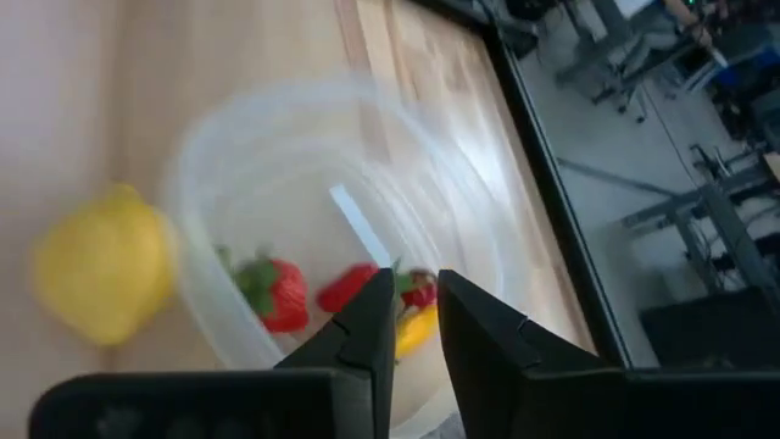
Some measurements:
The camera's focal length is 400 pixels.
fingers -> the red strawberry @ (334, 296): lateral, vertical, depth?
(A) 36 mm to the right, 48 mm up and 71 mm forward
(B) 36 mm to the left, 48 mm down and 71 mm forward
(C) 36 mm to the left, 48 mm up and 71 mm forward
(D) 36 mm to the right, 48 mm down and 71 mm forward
(B)
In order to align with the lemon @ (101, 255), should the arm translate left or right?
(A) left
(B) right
(A)
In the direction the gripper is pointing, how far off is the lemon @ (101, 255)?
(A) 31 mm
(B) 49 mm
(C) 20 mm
(C)
